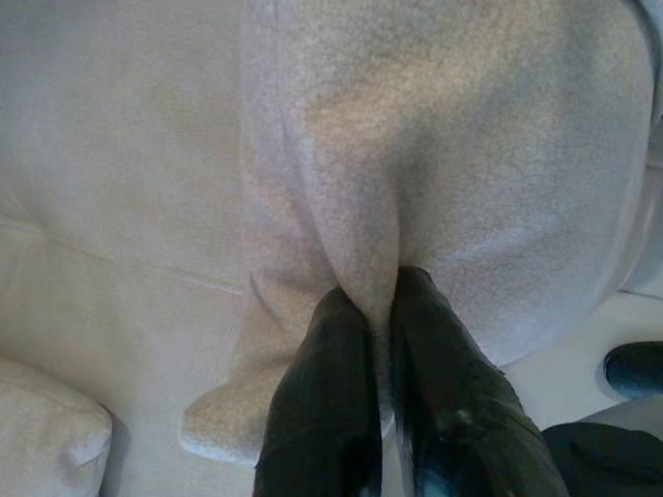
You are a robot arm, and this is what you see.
how far away is the spot at pixel (537, 125) from the pillow @ (456, 155)
The straight-line distance between the pillow @ (456, 155) and the spot at pixel (537, 125) is 1.9 cm.
Estimate depth: the pillow @ (456, 155).
The pillow @ (456, 155) sits 8.2 cm from the camera.
Calculate the distance from the spot at pixel (356, 203) to the spot at pixel (27, 346).
From the spot at pixel (356, 203) to the spot at pixel (27, 346) it is 44.4 cm.
Depth of the spot at pixel (142, 259) from the viewer?
Measured from the camera, the spot at pixel (142, 259) is 31.1 cm away.
Does the spot at pixel (423, 125) or the spot at pixel (27, 346) sit farther from the camera?
Between the spot at pixel (423, 125) and the spot at pixel (27, 346), the one lying at greater depth is the spot at pixel (27, 346).
how far away is the spot at pixel (369, 348) from the spot at pixel (513, 137)
Measured in 3D, the distance from the spot at pixel (513, 137) to the spot at pixel (369, 348) is 5.2 cm.
More than 10 cm between the camera and the spot at pixel (513, 137)? Yes or no?
no
Give me the range from the camera to the spot at pixel (356, 203).
The range from the camera to the spot at pixel (356, 203) is 7.2 cm.
